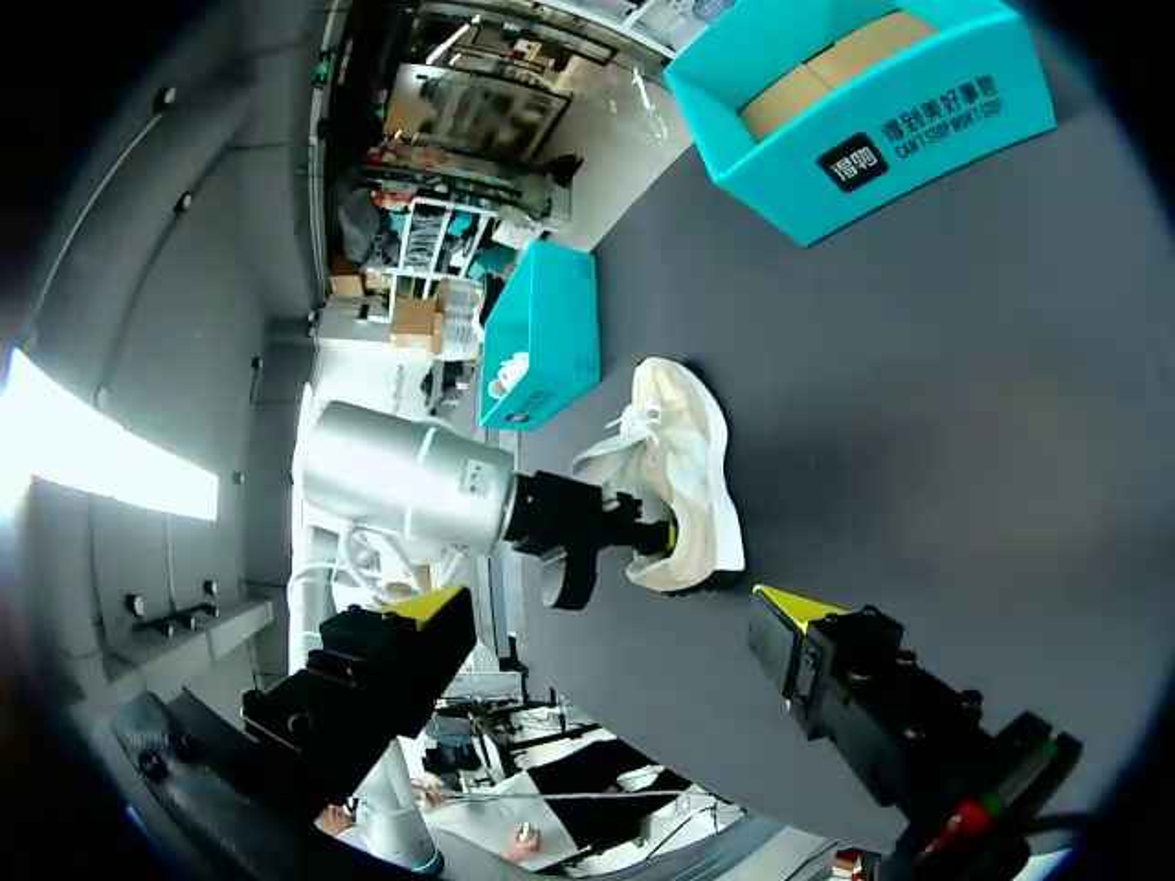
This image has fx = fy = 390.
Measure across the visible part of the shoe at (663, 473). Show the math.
Real size ≈ 20.5 cm
Edges: (628, 407), (716, 570)
Size in the image = √((716 - 628)² + (570 - 407)²) = 185 px
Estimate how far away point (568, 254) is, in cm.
70.7
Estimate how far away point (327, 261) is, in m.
3.410
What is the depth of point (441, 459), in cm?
28.0
